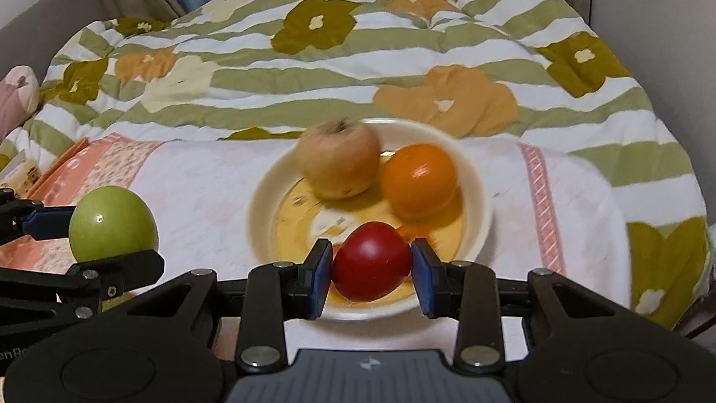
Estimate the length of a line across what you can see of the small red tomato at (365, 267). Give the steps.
Actual size: about 3.4 cm
Edge pixels: (340, 293), (399, 234)
Size in the image = sqrt((399 - 340)^2 + (293 - 234)^2) = 83 px
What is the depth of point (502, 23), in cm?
93.3
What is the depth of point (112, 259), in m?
0.132
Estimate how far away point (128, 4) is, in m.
1.340
